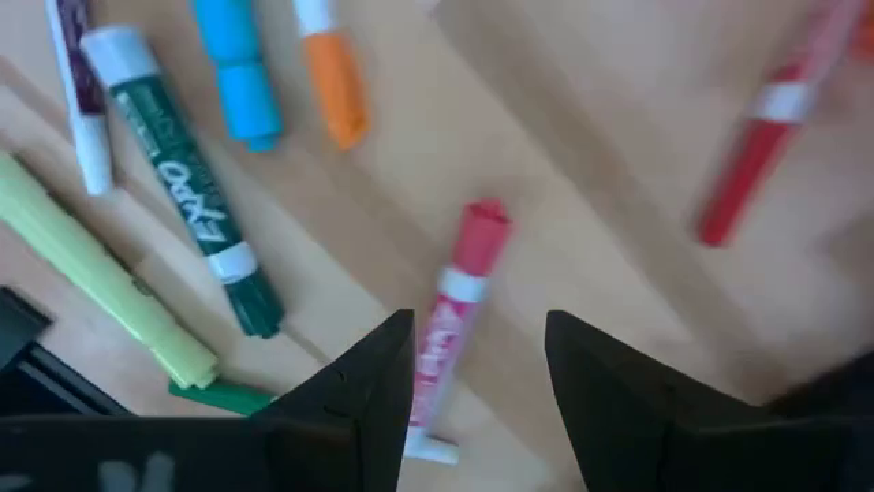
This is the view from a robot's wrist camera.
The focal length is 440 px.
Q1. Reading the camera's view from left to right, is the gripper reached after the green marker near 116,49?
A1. Yes

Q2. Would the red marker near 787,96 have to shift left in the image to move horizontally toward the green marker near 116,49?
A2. Yes

